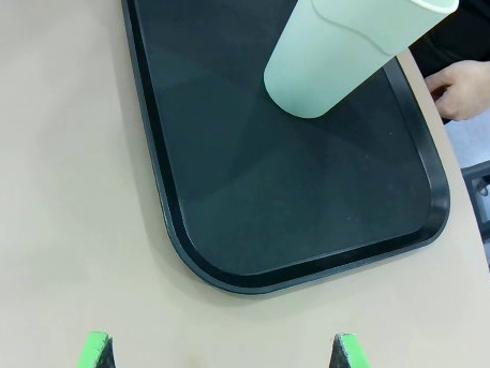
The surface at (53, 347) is 0.0 centimeters above the tabletop.
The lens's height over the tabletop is 26.8 centimeters.
